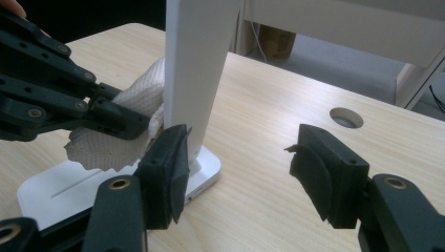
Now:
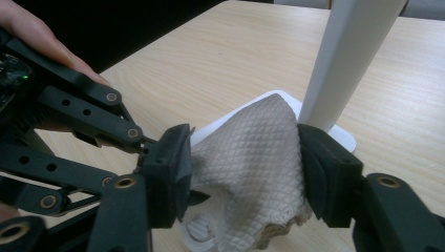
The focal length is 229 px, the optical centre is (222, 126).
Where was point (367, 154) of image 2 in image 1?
[232, 176]
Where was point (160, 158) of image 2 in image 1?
on the gripper
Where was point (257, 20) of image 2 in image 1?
[160, 48]
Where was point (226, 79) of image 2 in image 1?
hidden
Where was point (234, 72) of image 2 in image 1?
hidden
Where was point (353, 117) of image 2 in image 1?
[226, 144]
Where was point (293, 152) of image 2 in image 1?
hidden
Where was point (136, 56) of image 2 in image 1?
hidden
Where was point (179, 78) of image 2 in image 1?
hidden
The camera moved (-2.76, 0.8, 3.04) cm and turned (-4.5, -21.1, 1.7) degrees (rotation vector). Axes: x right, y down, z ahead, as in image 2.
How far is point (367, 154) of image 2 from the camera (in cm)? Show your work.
In image 1: (232, 176)
Lens distortion: small
With the camera's turn undone = (232, 176) rotated by (4.5, 21.1, -1.7) degrees = (323, 159)
Disparity in x = 323 − 367 = -44 px
Pixels from centre = 323 − 222 = 101 px
Depth = (focal length × move right − pixels from centre × move ahead) ÷ disparity = (229 × (-2.76) − 101 × 3.04) ÷ (-44) = (-632.04 − 307.04) ÷ (-44) = -939.08 ÷ (-44) = 21.3 cm
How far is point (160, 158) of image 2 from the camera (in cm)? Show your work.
In image 1: it moves with the camera, so can't triangulate
Estimated depth ≈ 7.2 cm
